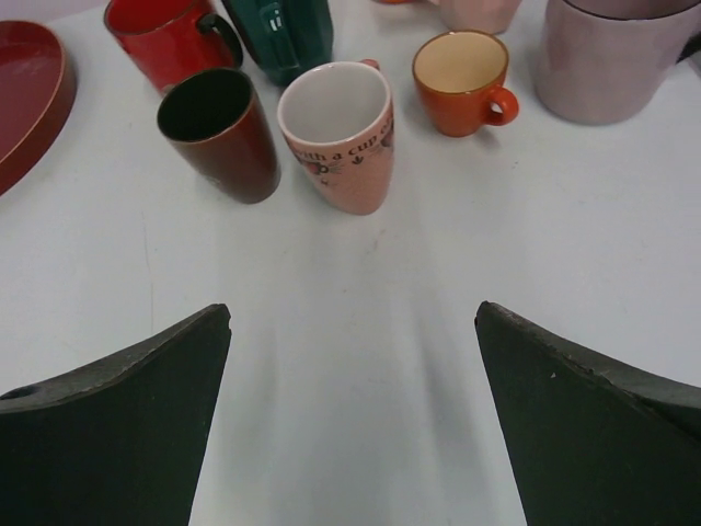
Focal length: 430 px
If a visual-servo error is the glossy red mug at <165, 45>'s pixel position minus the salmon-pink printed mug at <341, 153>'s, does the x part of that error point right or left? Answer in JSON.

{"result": "left"}

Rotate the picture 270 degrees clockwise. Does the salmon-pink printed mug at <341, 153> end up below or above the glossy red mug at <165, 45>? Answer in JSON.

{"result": "above"}

